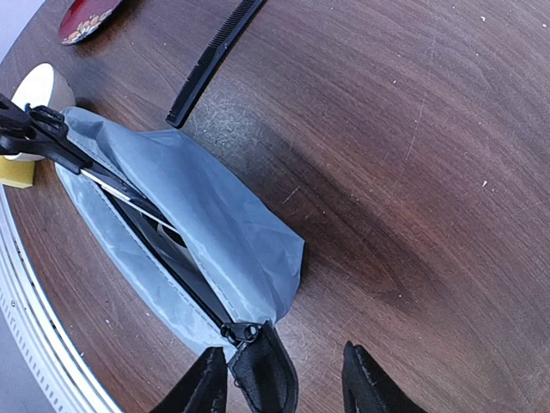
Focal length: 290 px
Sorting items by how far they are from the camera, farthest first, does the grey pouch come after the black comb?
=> Yes.
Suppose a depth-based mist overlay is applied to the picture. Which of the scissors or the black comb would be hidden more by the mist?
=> The black comb.
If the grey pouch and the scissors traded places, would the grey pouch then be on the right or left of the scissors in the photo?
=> Left.
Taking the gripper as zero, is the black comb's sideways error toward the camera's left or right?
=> Left.
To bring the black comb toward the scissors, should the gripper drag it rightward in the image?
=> No.
